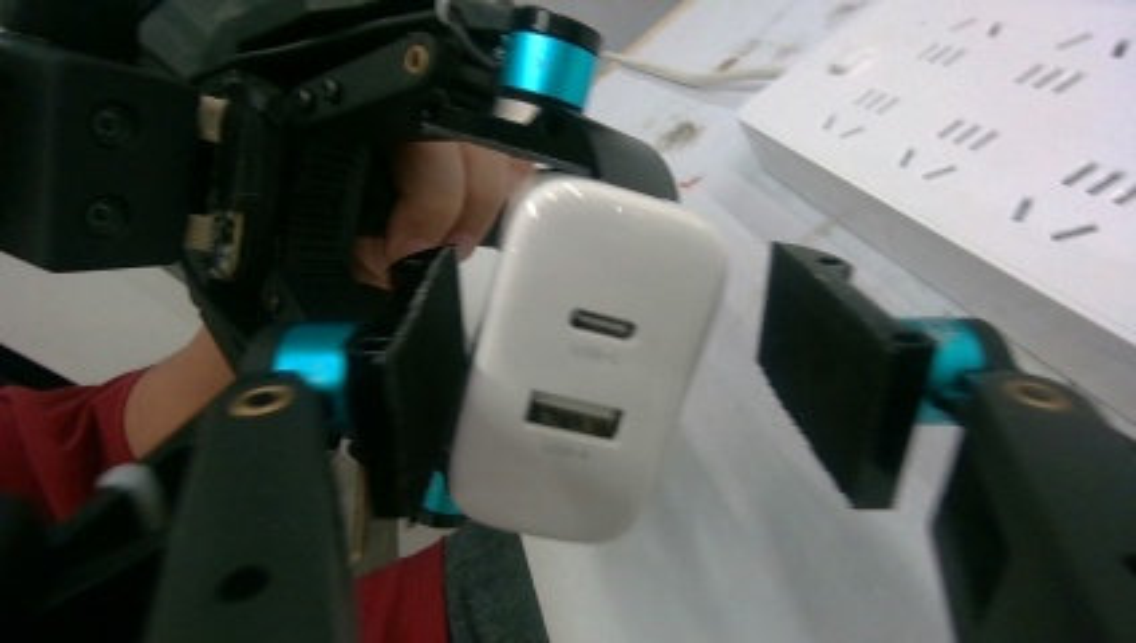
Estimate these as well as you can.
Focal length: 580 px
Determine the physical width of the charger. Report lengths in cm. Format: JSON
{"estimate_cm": 2.7}
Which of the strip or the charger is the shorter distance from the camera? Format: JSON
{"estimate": "charger"}
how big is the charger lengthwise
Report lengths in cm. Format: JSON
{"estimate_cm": 4.6}
